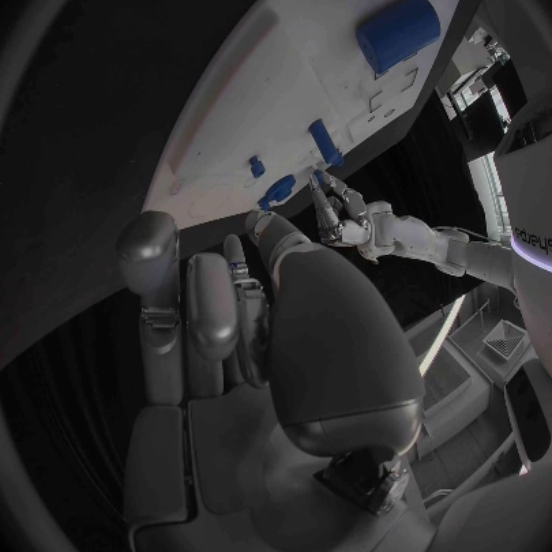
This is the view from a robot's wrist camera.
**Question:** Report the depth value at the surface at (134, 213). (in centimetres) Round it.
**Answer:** 14 centimetres.

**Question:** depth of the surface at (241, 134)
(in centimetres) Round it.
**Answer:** 12 centimetres.

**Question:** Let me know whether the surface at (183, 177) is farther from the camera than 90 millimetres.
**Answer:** Yes.

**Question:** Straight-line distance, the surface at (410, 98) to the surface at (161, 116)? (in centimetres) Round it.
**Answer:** 39 centimetres.

